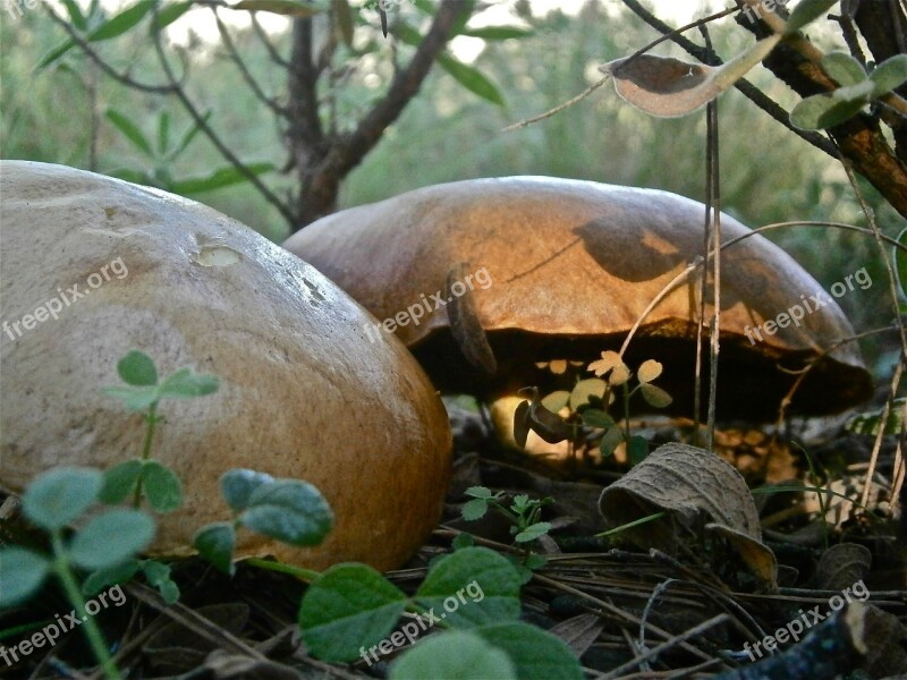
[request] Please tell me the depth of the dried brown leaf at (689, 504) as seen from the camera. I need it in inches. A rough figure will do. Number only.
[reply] 10
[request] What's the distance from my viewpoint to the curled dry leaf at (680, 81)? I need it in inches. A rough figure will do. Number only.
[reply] 10
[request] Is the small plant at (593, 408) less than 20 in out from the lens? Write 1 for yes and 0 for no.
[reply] 1
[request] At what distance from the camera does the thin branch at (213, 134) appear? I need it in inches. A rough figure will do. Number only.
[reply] 18
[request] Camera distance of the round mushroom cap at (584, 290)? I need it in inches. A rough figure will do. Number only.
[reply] 12
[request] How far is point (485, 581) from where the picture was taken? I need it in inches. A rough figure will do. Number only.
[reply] 9
